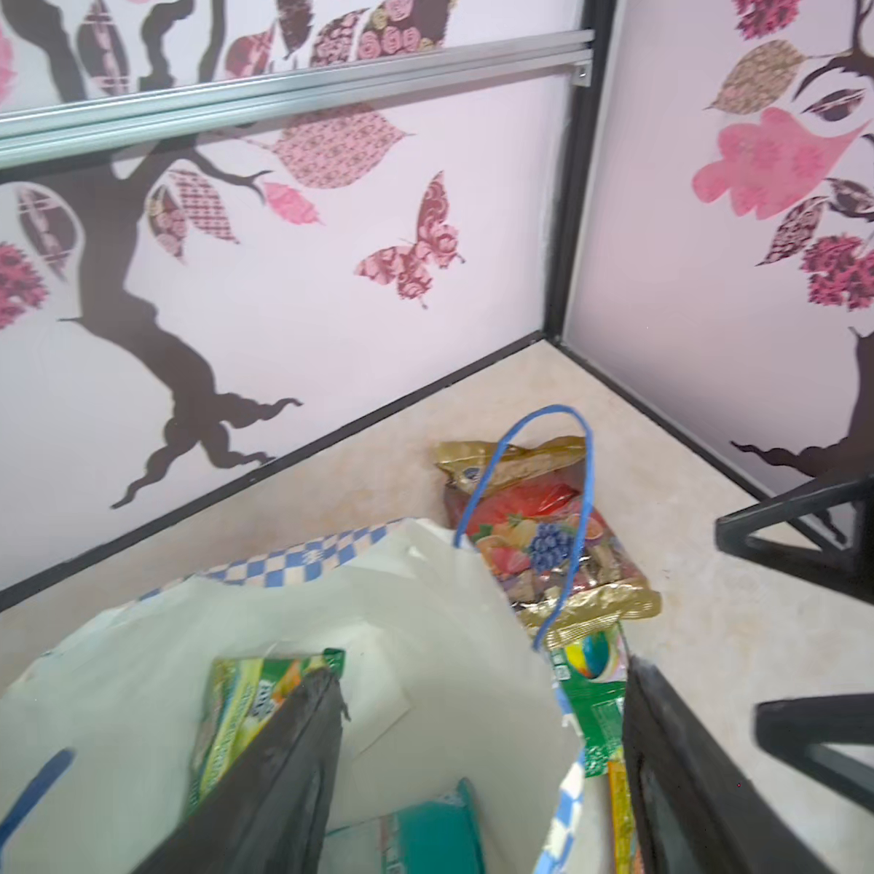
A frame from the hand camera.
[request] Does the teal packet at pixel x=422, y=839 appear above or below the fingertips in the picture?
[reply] Below
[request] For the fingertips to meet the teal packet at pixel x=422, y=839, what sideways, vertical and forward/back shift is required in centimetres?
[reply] 4.2 cm left, 37.6 cm down, 14.7 cm forward
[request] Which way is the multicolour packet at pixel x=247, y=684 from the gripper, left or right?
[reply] Left
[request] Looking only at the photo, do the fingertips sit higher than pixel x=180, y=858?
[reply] Yes
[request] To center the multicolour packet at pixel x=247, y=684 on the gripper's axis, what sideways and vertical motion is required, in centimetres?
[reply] 18.3 cm left, 26.8 cm down
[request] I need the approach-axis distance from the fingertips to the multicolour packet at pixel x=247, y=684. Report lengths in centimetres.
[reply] 19.8 cm
